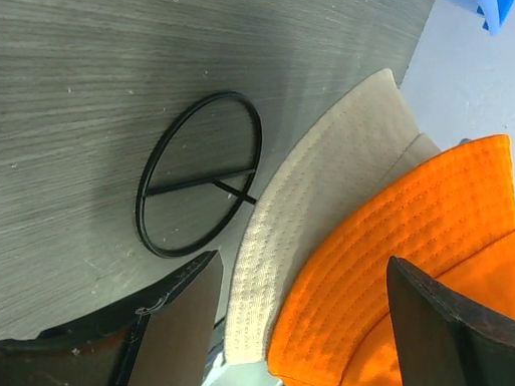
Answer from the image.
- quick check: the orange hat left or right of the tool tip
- right
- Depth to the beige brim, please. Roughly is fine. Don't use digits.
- twenty-one centimetres
